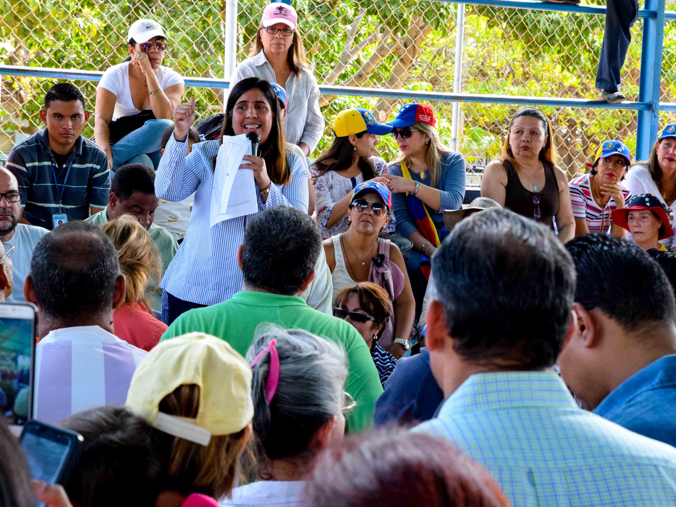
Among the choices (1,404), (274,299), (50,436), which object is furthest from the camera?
(274,299)

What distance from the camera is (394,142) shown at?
1848 centimetres

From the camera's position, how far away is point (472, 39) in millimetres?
14387

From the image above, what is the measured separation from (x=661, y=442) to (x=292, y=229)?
286 centimetres

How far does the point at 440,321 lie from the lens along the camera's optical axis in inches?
108

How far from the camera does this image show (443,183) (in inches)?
420

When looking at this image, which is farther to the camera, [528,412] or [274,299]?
[274,299]

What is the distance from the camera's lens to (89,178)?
9.57 metres

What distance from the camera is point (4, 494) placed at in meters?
1.60

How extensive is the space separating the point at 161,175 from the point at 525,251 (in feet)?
16.0

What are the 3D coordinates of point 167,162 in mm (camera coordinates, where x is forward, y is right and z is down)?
(7315, -765, -406)

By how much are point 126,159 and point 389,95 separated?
2372 mm

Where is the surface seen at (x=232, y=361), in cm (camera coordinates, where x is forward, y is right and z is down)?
(317, -20, 21)

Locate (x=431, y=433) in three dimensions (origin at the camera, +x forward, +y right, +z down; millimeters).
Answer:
(2361, 135, 261)

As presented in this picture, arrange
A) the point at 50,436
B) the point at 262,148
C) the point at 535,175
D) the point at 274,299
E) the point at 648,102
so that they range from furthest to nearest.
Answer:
the point at 648,102, the point at 535,175, the point at 262,148, the point at 274,299, the point at 50,436

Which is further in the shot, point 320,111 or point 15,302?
point 320,111

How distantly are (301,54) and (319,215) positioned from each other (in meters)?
1.14

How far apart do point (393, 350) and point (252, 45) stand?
4367mm

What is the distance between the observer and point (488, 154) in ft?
53.8

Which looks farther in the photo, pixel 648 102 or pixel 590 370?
pixel 648 102

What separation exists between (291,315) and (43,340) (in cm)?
101

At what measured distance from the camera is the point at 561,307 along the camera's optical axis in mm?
2630

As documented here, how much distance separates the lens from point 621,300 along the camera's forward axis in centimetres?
339
